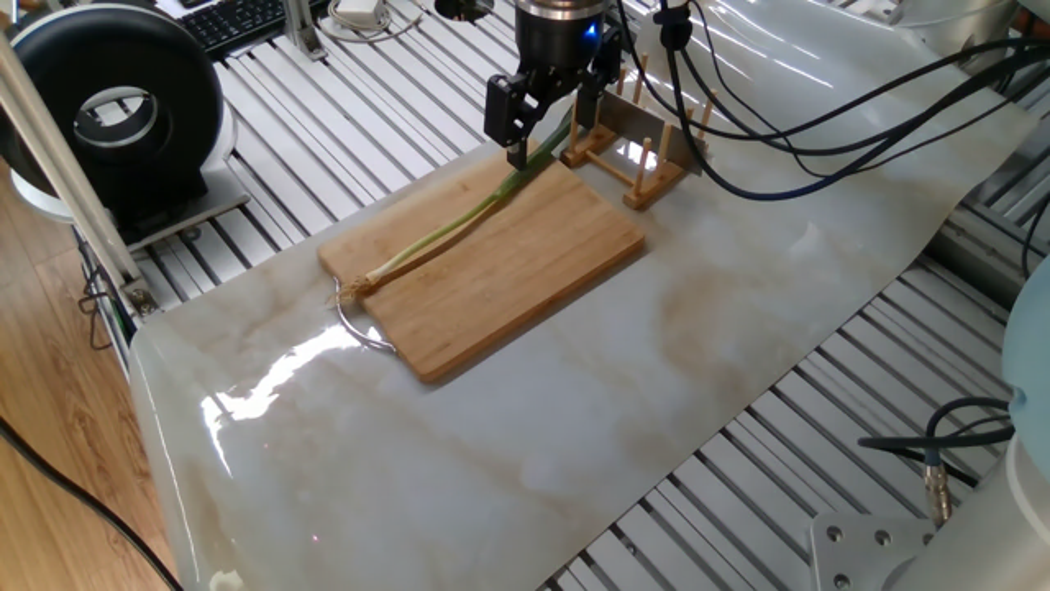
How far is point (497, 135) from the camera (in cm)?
67.1
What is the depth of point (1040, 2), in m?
0.353
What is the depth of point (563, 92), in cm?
68.8
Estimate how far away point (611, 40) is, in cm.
68.7
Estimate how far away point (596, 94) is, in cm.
72.3
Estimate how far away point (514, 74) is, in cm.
64.5
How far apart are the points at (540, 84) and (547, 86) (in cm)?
0.7
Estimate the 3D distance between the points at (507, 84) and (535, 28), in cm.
5.0
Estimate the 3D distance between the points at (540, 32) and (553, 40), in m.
0.012
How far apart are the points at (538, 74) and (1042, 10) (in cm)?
37.6
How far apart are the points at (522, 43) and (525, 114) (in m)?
0.064
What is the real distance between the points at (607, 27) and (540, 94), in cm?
9.4
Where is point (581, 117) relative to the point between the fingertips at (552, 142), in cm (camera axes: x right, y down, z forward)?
3.0, -2.7, 1.2
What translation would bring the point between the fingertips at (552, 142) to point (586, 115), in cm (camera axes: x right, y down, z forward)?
3.4, -2.7, 0.5
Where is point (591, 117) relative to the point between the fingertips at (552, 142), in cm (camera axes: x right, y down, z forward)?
3.9, -2.4, 0.0
